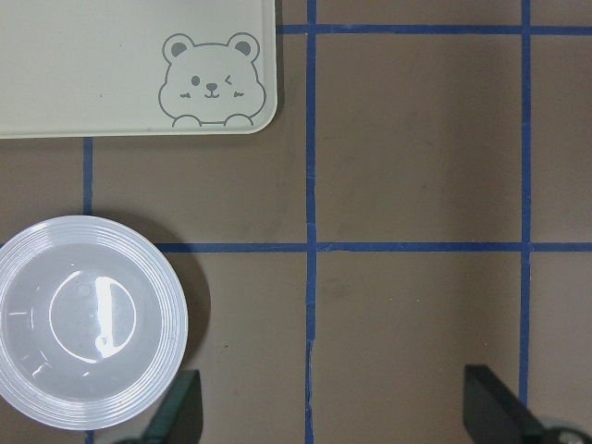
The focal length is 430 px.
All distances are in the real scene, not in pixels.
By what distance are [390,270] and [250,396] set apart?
0.211m

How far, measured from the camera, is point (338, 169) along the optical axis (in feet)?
1.567

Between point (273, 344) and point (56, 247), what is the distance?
25.2 cm

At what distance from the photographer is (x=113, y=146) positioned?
1.557ft

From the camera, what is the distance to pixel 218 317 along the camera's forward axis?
0.479 metres

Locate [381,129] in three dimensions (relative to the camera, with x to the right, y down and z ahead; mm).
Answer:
(93, -103, 477)

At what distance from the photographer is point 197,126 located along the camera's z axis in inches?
18.63

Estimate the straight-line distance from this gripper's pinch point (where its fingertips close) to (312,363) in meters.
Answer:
0.336

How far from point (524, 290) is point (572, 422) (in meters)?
0.161

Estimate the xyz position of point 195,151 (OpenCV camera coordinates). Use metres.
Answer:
(-0.113, -0.078, 0.475)

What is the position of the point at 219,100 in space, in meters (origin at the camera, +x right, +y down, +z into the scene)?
(-0.086, -0.134, 0.472)

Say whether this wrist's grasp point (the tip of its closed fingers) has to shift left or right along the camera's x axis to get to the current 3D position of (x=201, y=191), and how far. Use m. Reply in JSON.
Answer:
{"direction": "left", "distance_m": 0.119}

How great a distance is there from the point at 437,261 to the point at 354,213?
107 mm

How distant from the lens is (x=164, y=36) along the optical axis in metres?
0.471

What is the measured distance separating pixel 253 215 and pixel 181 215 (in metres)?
0.080

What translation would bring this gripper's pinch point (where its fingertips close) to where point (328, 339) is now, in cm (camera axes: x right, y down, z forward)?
(2.3, 7.4, 32.0)

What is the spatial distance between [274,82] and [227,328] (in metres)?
0.277

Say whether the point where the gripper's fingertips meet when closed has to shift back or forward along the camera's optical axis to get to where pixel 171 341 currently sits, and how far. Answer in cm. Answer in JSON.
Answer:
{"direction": "forward", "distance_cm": 29.0}

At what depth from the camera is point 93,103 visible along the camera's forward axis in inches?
18.56

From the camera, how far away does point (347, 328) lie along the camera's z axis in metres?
0.481

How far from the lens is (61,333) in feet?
1.546

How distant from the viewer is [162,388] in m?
0.458
